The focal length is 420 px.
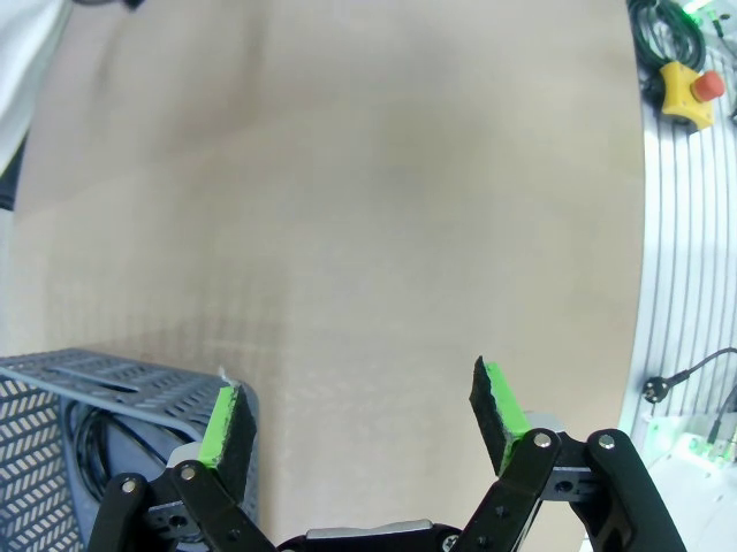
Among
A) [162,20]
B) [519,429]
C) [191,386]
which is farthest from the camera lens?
[162,20]

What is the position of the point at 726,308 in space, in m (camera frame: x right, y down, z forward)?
(0.527, 0.040, 0.454)

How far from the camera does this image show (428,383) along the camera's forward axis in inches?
12.26

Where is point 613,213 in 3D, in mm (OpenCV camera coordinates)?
(207, -58, 310)

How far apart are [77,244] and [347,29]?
301 millimetres

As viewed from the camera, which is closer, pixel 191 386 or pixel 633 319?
pixel 191 386

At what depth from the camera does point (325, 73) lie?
1.013 ft

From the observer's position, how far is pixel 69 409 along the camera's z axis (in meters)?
0.30

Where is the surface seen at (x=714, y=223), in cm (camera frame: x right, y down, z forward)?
(50.1, -8.5, 45.3)

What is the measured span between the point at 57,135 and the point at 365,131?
302 mm

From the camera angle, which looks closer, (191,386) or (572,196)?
(191,386)

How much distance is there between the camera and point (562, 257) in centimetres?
31.1

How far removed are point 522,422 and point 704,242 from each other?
1.852 ft

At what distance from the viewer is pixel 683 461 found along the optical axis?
41.0 centimetres

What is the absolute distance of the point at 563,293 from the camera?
31.1 centimetres

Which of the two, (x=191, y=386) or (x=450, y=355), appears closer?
(x=191, y=386)

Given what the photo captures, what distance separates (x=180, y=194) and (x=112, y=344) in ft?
0.47

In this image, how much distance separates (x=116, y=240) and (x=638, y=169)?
0.46m

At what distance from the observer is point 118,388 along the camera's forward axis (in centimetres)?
22.6

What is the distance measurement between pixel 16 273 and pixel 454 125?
1.420 ft

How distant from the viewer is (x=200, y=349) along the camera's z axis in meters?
0.31

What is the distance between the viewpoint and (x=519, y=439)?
96 mm

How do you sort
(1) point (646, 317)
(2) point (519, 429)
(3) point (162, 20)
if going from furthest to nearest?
1. (1) point (646, 317)
2. (3) point (162, 20)
3. (2) point (519, 429)
